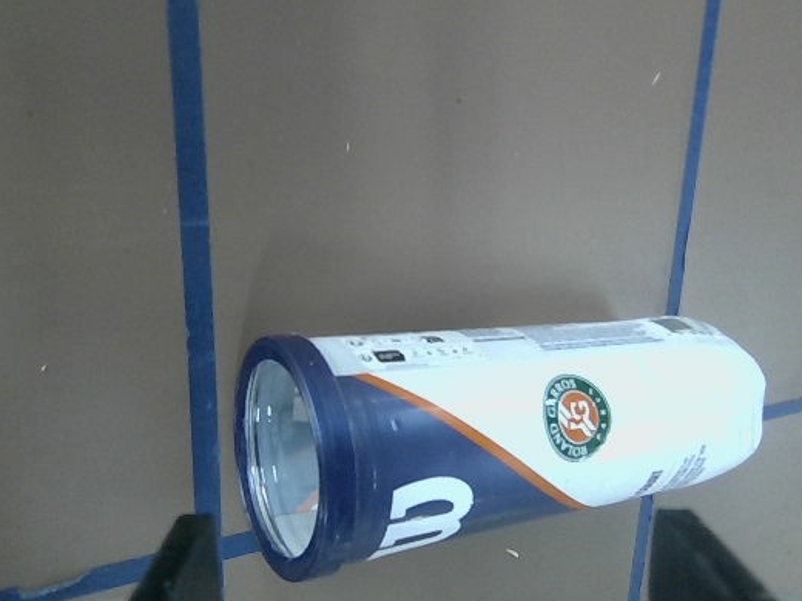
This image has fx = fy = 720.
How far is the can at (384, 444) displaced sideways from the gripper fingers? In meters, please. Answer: 0.012 m left
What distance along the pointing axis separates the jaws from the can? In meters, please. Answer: 0.051 m
